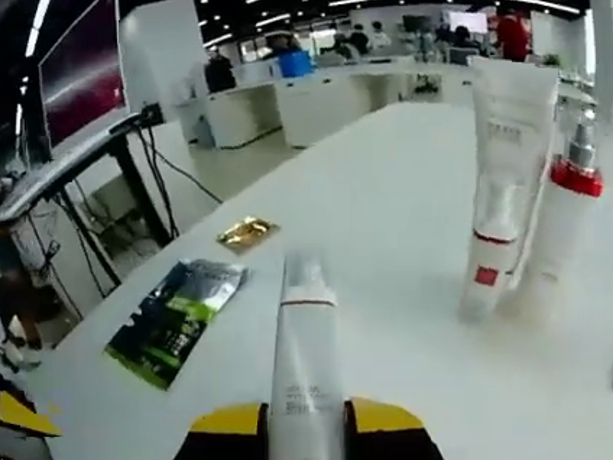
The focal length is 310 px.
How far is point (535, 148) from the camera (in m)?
0.137
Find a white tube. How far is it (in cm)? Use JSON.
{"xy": [308, 401], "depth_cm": 10.2}
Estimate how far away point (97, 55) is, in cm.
31.7
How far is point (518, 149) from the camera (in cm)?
14.4
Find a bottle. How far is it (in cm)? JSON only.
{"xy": [492, 253], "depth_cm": 16.8}
